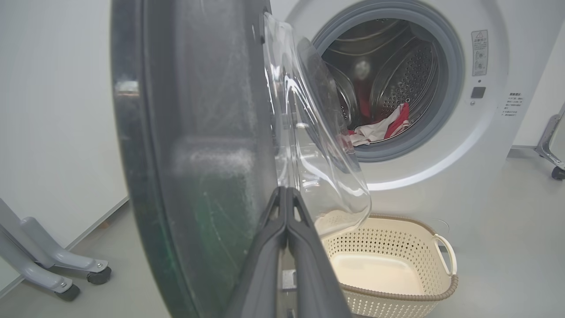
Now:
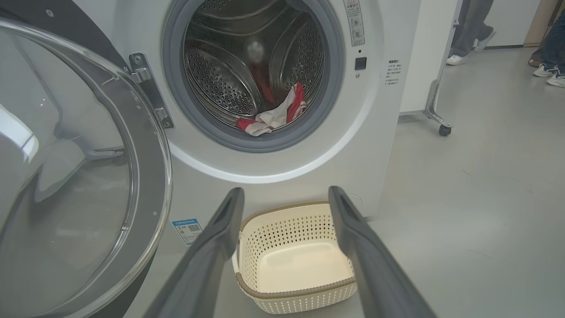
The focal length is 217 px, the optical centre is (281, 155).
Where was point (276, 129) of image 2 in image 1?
[374, 143]
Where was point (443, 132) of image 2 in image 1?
[557, 175]
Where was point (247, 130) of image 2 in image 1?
[350, 139]
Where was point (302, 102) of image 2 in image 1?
[405, 121]
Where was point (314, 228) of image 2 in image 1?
[391, 244]
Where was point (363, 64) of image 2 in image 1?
[481, 93]
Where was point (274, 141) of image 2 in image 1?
[370, 153]
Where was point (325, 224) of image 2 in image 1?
[404, 243]
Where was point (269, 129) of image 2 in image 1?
[367, 141]
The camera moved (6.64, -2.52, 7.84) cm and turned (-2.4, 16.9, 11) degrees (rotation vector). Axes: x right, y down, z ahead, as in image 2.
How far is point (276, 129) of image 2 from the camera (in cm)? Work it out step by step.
Match in image 1: (374, 143)
Lens distortion: small
Without the rotation = (374, 143) rotated by (2.4, -16.9, -11) degrees = (301, 125)
Parallax in x = 301 − 276 = 25 px
Pixels from centre = 301 − 281 = 20 px
Depth = (focal length × move right − pixels from centre × move ahead) ÷ parallax = (217 × 6.64 − 20 × 7.84) ÷ 25 = (1440.88 − 156.8) ÷ 25 = 1284.08 ÷ 25 = 51.4 cm
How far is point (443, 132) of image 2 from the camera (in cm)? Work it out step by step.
Match in image 1: (557, 175)
Lens distortion: too large to triangulate
Estimated depth ≈ 101.5 cm
